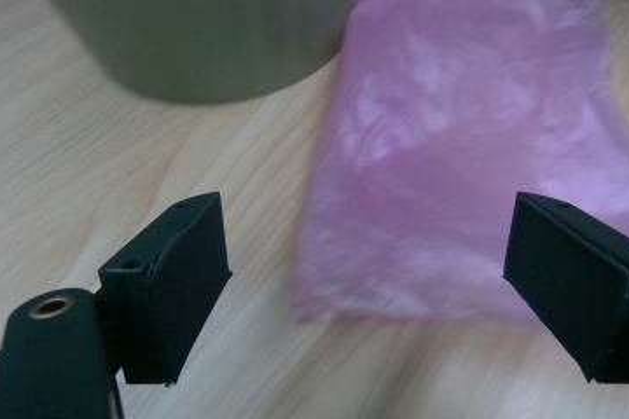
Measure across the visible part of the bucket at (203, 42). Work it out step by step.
Actual size ≈ 12.6 cm
Edge pixels: (91, 52), (334, 52)
Size in pixels = 334 - 91 = 243 px
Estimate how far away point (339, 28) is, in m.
0.212
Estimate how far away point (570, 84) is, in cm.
20.1
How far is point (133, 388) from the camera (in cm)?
13.1
